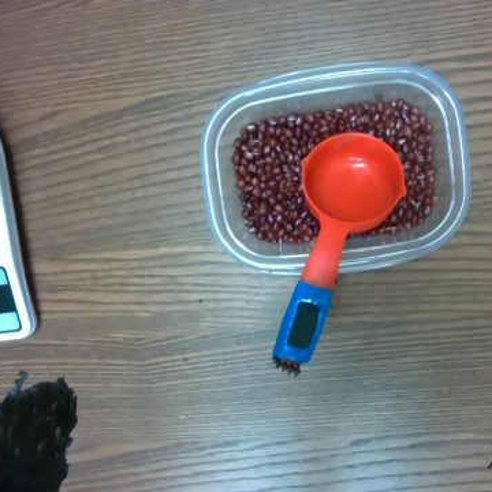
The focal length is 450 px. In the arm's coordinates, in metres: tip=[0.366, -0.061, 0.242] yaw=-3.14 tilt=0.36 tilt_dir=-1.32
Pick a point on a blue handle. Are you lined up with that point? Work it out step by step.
Blue handle: pixel (312, 298)
Spot straight below the gripper: (321, 281)
Offset right in the picture ≈ -0.005 m
Offset up in the picture ≈ -0.010 m
Picture right, in the arm's axes = (cos(yaw), sin(yaw)) = (cos(-3.14), sin(-3.14)) = (-1.000, -0.002)
Picture up, in the arm's axes = (-sin(yaw), cos(yaw)) = (0.002, -1.000)
Move = offset right × picture right + offset up × picture up = -0.005 × (-1.000, -0.002) + (-0.010) × (0.002, -1.000) = (0.005, 0.010) m
New position = tip + move = (0.366, -0.061) + (0.005, 0.010) = (0.371, -0.051) m
Length of the move = √(0.005² + 0.010²) = 0.011 m
Lined up (within 0.02 m)? 0.011 < 0.02, so yes
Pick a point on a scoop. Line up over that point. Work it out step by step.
Scoop: pixel (354, 171)
Spot straight below the gripper: (321, 281)
Offset right in the picture ≈ 0.019 m
Offset up in the picture ≈ 0.067 m
Picture right, in the arm's axes = (cos(yaw), sin(yaw)) = (cos(-3.14), sin(-3.14)) = (-1.000, -0.002)
Picture up, in the arm's axes = (-sin(yaw), cos(yaw)) = (0.002, -1.000)
Move = offset right × picture right + offset up × picture up = 0.019 × (-1.000, -0.002) + 0.067 × (0.002, -1.000) = (-0.019, -0.067) m
New position = tip + move = (0.366, -0.061) + (-0.019, -0.067) = (0.347, -0.128) m
Length of the move = √((-0.019)² + (-0.067)²) = 0.070 m
Lined up already (within 0.02 m)? 0.070 ≥ 0.02, so no
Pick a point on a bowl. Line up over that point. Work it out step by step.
Bowl: pixel (317, 89)
Spot straight below the gripper: (321, 281)
Offset right in the picture ≈ -0.004 m
Offset up in the picture ≈ 0.114 m
Picture right, in the arm's axes = (cos(yaw), sin(yaw)) = (cos(-3.14), sin(-3.14)) = (-1.000, -0.002)
Picture up, in the arm's axes = (-sin(yaw), cos(yaw)) = (0.002, -1.000)
Move = offset right × picture right + offset up × picture up = -0.004 × (-1.000, -0.002) + 0.114 × (0.002, -1.000) = (0.004, -0.114) m
New position = tip + move = (0.366, -0.061) + (0.004, -0.114) = (0.370, -0.175) m
Length of the move = √(0.004² + (-0.114)²) = 0.114 m
Lined up already (within 0.02 m)? 0.114 ≥ 0.02, so no
